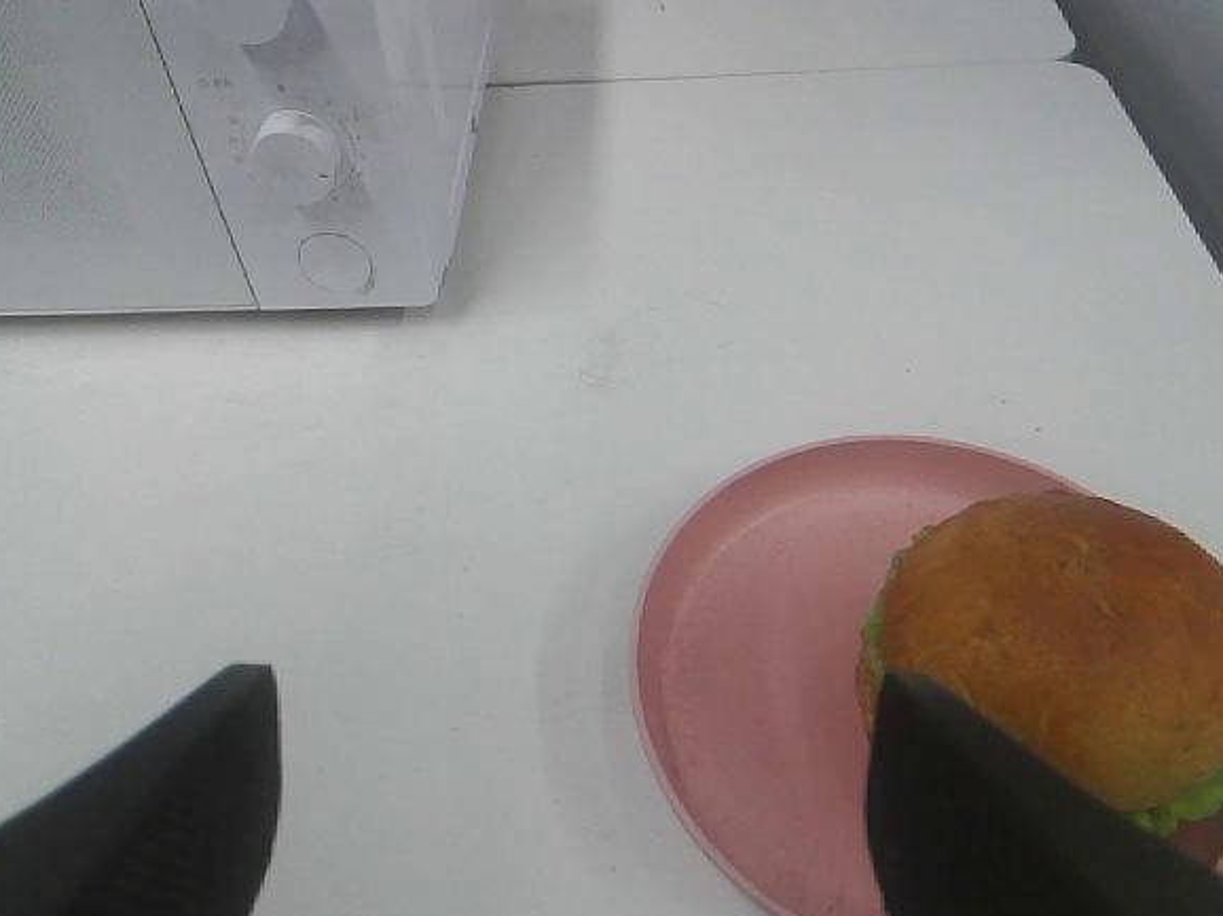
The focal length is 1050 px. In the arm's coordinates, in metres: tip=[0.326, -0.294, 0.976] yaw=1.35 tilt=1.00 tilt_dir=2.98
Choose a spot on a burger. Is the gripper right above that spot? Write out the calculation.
Burger: pixel (1067, 646)
Going straight down, the gripper lands: below the image
Offset right in the image ≈ 0.117 m
Offset up in the image ≈ 0.078 m
Image right, in the arm's axes = (cos(yaw), sin(yaw)) = (cos(1.35), sin(1.35)) = (0.219, 0.976)
Image up, in the arm's axes = (-sin(yaw), cos(yaw)) = (-0.976, 0.219)
Move = offset right · image right + offset up · image up = 0.117 · (0.219, 0.976) + 0.078 · (-0.976, 0.219) = (-0.051, 0.131) m
New position = tip + move = (0.326, -0.294) + (-0.051, 0.131) = (0.275, -0.163) m
Distance to move = √((-0.051)² + 0.131²) = 0.141 m
Lined up (within 0.02 m)? 0.141 ≥ 0.02, so no
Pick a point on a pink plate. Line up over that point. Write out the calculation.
Pink plate: pixel (752, 637)
Going straight down, the gripper lands: below the image
Offset right in the image ≈ 0.047 m
Offset up in the image ≈ 0.138 m
Image right, in the arm's axes = (cos(yaw), sin(yaw)) = (cos(1.35), sin(1.35)) = (0.219, 0.976)
Image up, in the arm's axes = (-sin(yaw), cos(yaw)) = (-0.976, 0.219)
Move = offset right · image right + offset up · image up = 0.047 · (0.219, 0.976) + 0.138 · (-0.976, 0.219) = (-0.124, 0.076) m
New position = tip + move = (0.326, -0.294) + (-0.124, 0.076) = (0.202, -0.218) m
Distance to move = √((-0.124)² + 0.076²) = 0.145 m
Lined up already (within 0.02 m)? 0.145 ≥ 0.02, so no
